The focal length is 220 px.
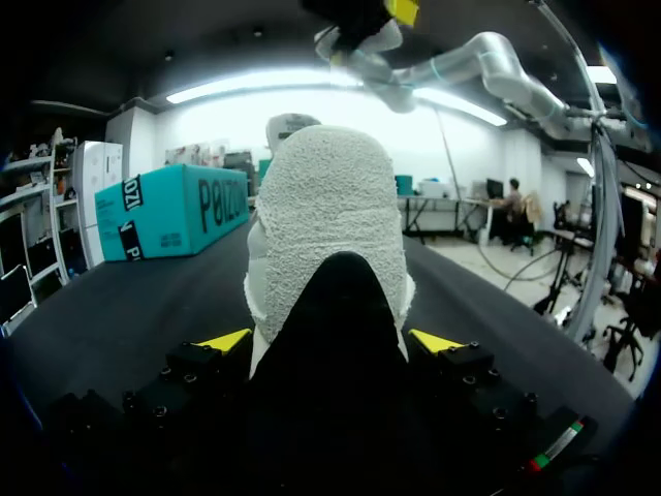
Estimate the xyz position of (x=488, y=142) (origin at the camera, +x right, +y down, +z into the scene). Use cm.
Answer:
(311.9, -222.1, 309.4)

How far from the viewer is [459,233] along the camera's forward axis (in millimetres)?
3528

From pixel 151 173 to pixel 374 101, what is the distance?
3.51m

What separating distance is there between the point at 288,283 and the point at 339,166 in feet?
0.17

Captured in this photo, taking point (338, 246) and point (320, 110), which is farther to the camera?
point (320, 110)

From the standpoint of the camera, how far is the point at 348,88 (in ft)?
8.80

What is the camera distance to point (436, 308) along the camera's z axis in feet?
0.55

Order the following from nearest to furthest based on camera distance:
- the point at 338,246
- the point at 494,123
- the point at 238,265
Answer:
1. the point at 338,246
2. the point at 238,265
3. the point at 494,123

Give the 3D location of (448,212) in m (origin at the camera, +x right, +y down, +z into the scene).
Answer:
(2.052, -0.721, 3.386)

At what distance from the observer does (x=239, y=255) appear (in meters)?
0.32

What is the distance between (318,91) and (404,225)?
100.82 inches

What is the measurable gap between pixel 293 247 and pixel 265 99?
354.8 centimetres

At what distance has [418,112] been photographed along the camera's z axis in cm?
286.8

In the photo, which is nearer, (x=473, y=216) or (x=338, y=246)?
(x=338, y=246)

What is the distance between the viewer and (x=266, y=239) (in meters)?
0.09

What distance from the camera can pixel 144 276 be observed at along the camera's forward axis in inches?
9.10

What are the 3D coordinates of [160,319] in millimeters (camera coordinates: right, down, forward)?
(-152, 59, 144)

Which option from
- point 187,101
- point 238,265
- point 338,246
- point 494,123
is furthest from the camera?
point 494,123

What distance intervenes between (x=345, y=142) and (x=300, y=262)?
5.7 centimetres

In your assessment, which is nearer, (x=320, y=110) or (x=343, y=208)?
(x=343, y=208)

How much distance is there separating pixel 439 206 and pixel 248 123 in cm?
332.9

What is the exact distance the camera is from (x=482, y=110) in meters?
2.49

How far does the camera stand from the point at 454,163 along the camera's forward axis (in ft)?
10.34
